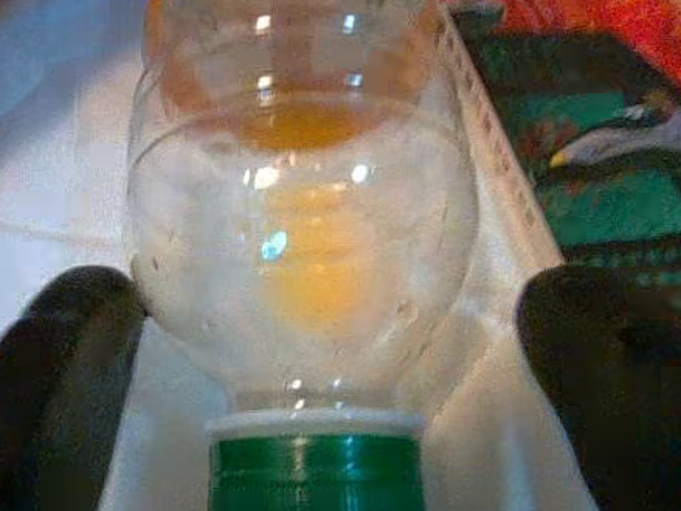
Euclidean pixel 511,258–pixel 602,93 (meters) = 0.039
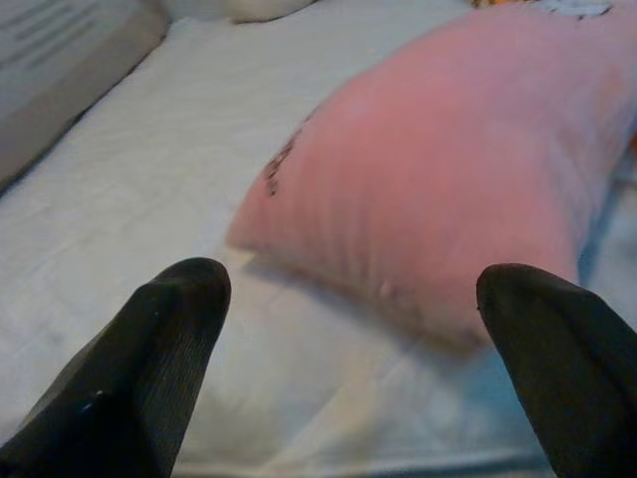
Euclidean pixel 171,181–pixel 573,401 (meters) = 0.512
